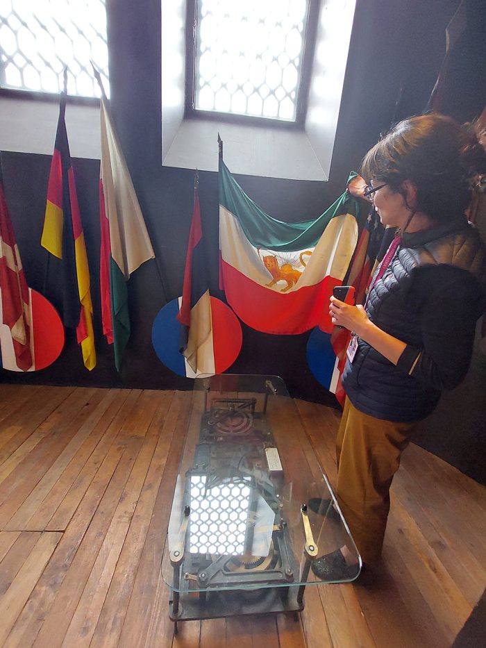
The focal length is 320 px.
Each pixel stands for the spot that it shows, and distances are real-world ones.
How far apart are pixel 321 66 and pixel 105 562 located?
227 cm

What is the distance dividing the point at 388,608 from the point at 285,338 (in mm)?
1182

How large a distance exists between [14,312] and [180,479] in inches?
47.7

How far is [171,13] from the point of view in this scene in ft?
4.52

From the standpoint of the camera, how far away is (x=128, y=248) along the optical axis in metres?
1.54

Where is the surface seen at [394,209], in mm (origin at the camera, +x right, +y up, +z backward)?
(357, 270, -742)

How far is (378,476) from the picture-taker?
0.85 meters

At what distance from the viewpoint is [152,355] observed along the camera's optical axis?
185cm

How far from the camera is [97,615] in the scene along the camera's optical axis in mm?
850

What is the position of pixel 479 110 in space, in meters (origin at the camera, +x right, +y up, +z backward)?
(0.91, 0.82, -1.22)

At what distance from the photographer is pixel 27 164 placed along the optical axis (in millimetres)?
1522

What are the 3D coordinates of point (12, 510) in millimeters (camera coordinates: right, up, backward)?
(-816, -660, -1113)

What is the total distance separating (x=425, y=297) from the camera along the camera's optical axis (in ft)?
2.23

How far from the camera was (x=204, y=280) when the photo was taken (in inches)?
64.1

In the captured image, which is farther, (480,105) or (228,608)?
(480,105)

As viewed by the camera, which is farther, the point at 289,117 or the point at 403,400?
the point at 289,117

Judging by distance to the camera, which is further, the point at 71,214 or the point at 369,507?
the point at 71,214

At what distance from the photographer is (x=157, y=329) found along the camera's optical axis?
5.79ft

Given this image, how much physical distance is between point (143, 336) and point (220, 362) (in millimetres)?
469

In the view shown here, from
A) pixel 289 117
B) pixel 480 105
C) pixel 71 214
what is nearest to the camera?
pixel 480 105

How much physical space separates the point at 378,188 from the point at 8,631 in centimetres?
144

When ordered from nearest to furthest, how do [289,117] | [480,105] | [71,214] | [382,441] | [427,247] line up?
[427,247] → [382,441] → [480,105] → [71,214] → [289,117]

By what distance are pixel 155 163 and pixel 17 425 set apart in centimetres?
145
